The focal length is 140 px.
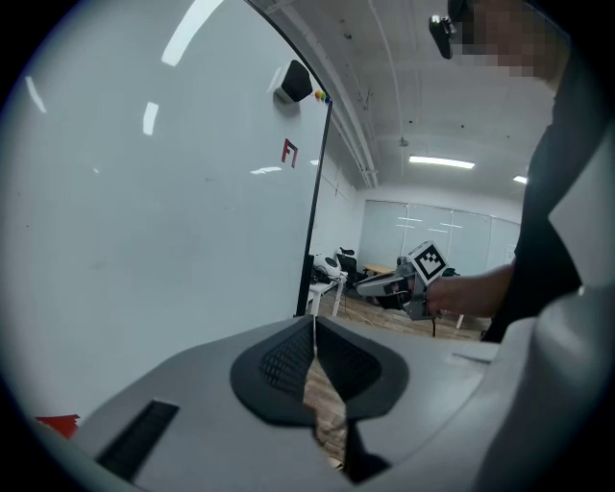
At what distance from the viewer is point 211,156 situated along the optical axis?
0.169m

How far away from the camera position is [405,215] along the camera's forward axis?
10.008 feet

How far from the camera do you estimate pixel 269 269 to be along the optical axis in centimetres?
32.3

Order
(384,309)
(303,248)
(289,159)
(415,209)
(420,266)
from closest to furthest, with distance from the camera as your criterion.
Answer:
1. (420,266)
2. (289,159)
3. (303,248)
4. (384,309)
5. (415,209)

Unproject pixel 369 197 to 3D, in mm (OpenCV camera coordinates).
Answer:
(1534, -1220, 3434)

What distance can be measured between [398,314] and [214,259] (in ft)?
10.209

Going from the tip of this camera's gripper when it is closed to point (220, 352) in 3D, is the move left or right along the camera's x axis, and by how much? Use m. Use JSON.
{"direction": "left", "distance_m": 0.053}

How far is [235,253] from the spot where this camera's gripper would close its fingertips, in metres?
0.194

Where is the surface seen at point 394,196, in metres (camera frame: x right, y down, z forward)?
(2.091, -1.200, 3.161)

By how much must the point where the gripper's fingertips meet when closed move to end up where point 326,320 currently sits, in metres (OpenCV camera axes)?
(0.004, 0.000, -0.014)

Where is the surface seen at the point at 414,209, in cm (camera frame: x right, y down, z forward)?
(249.8, -84.0, 294.7)

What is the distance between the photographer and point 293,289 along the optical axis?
42.2cm

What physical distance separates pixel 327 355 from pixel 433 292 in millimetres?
287

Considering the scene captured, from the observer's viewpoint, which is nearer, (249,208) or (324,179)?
(249,208)

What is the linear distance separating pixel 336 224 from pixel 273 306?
2.644m

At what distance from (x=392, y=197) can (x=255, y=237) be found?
379.9 cm

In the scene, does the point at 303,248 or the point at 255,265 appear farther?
the point at 303,248

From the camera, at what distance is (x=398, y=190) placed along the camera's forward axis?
3109 mm

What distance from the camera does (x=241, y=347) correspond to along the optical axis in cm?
6.4

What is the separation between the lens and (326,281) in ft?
4.696

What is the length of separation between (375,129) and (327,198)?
1.807 metres

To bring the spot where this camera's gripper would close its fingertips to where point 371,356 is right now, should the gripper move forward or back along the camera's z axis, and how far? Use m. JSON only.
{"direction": "back", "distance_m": 0.053}

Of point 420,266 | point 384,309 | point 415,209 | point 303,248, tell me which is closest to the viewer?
point 420,266

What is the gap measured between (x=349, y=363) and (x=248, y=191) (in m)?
0.271

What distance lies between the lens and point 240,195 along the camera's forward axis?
0.229m

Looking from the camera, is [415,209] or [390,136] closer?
[390,136]

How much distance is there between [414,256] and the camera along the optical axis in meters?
0.248
